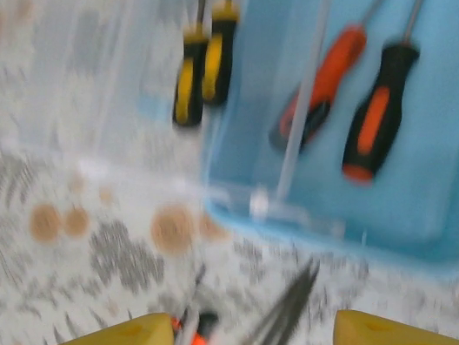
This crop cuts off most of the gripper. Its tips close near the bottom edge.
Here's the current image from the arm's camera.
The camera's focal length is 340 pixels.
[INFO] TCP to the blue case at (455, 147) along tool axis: 0.147 metres.
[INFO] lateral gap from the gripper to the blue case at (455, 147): Right 0.138 metres.
